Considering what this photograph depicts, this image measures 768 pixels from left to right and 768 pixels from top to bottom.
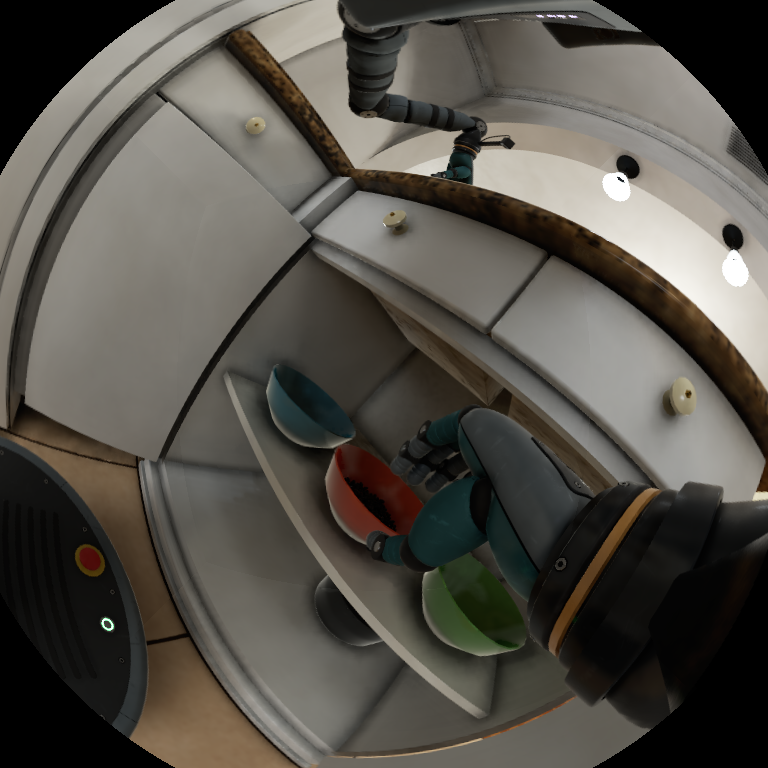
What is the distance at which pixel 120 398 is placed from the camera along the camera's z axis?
338mm

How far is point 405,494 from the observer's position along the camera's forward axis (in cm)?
49.1

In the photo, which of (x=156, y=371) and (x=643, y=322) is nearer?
(x=643, y=322)

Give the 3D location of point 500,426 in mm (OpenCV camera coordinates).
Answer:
(51, 19, 106)

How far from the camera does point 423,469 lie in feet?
0.642

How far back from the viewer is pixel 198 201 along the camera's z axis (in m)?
0.268

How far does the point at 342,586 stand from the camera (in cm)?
26.0

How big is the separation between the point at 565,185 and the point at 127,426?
265.4cm

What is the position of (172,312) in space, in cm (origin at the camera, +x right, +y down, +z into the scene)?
(-36.7, -12.4, 34.2)

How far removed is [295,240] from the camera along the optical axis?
1.335 ft

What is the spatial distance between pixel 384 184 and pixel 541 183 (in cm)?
208.7

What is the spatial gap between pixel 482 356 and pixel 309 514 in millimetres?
309

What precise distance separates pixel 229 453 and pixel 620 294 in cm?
86.2

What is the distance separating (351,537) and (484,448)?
345mm

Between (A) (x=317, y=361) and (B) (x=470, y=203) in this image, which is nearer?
(B) (x=470, y=203)

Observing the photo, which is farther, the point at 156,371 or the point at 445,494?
the point at 156,371

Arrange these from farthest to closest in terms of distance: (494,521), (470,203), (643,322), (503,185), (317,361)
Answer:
(503,185) > (317,361) > (470,203) > (643,322) > (494,521)

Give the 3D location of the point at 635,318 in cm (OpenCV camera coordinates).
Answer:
(25.2, -6.6, 17.2)

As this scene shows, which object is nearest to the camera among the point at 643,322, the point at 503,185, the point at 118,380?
the point at 643,322

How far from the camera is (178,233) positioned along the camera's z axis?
27.9 centimetres

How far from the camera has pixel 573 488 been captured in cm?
6.5

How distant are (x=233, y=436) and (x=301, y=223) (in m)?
0.535

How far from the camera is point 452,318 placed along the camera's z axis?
0.280 metres
